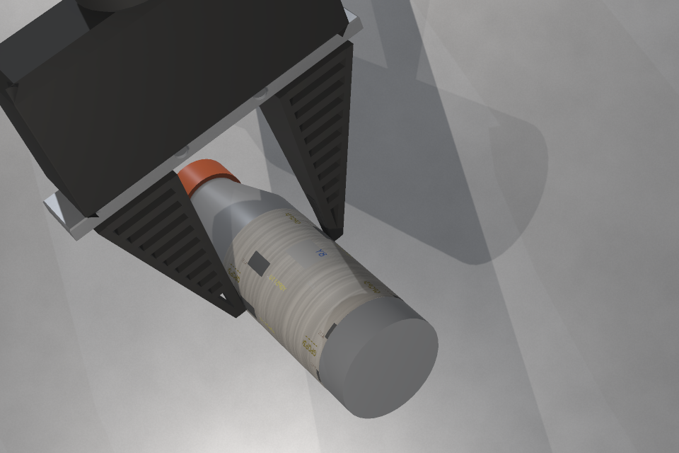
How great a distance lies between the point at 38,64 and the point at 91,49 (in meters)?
0.017

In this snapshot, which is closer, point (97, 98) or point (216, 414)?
point (97, 98)

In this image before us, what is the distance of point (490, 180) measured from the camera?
0.780 metres

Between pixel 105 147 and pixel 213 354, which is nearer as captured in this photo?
pixel 105 147

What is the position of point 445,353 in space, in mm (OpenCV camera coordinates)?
(57, 68, 767)

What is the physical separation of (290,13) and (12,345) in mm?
361

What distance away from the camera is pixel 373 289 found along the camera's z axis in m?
0.517

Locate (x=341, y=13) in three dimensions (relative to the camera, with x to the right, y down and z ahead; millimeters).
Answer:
(1, -73, 488)

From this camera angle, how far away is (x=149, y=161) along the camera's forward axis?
47.1cm

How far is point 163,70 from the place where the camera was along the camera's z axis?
45.6 cm

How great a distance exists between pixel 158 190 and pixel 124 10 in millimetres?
70

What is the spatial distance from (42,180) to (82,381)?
0.112 meters

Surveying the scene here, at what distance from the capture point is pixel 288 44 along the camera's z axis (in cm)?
48.1

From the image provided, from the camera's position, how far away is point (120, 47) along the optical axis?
442 mm

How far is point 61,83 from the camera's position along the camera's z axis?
43.5cm

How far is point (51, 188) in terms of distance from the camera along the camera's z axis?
0.782m
